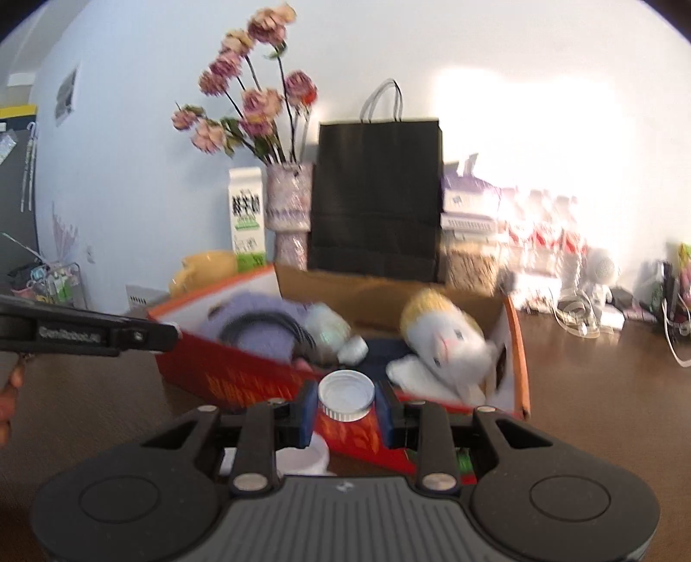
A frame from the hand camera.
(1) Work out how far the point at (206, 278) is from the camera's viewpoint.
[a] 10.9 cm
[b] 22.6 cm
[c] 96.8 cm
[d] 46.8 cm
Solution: d
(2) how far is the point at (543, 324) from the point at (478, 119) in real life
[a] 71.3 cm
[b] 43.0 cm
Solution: b
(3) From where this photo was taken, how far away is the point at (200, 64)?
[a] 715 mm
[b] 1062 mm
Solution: a
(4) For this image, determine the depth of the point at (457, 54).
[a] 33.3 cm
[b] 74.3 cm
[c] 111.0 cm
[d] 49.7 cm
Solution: d
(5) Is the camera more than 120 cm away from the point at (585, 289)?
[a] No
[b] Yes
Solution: a
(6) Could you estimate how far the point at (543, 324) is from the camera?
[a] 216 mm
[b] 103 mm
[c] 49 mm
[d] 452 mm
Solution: d
